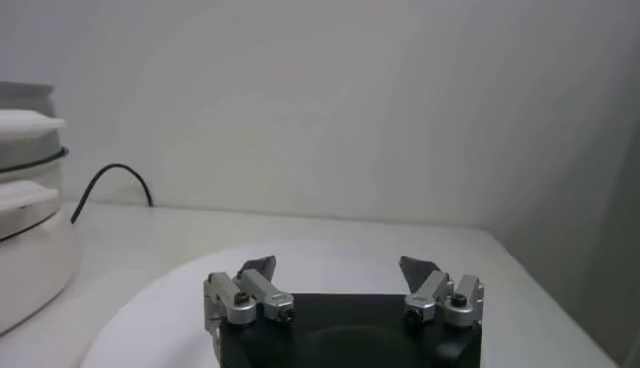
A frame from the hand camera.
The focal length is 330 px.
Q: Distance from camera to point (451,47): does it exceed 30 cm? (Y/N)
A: Y.
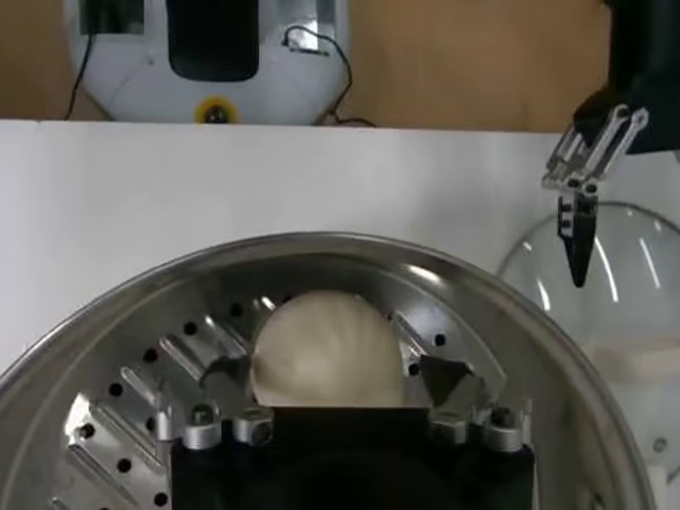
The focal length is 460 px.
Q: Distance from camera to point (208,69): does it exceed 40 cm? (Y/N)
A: Y.
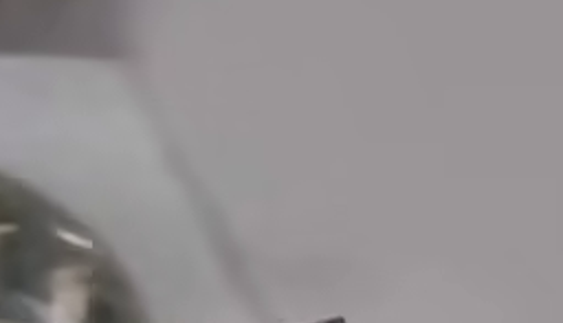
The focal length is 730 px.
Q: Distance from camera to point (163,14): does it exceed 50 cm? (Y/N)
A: Y.
